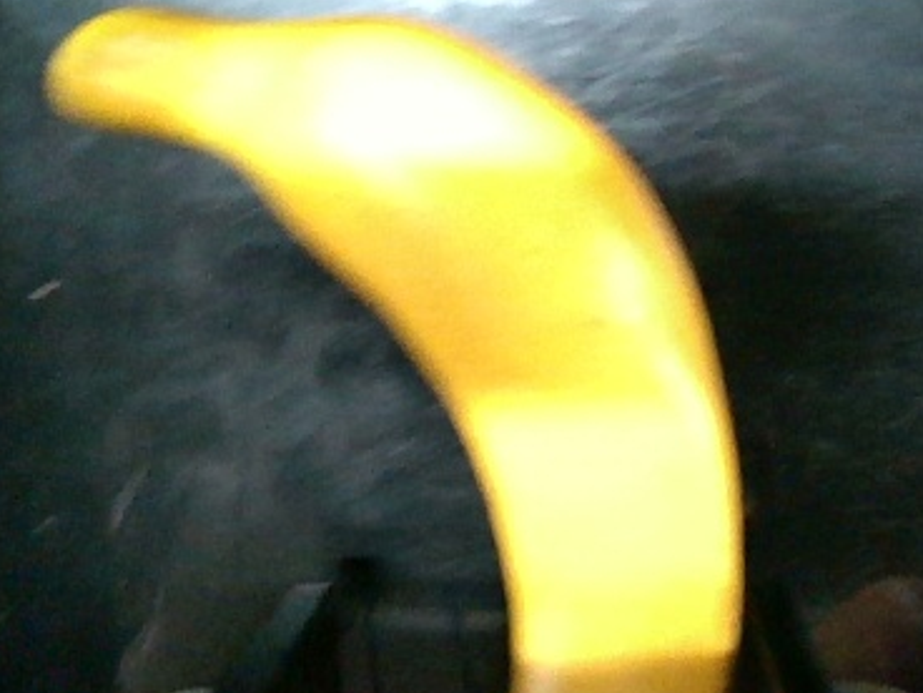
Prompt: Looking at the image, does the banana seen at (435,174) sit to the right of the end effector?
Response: no

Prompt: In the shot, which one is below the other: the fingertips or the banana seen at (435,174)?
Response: the fingertips

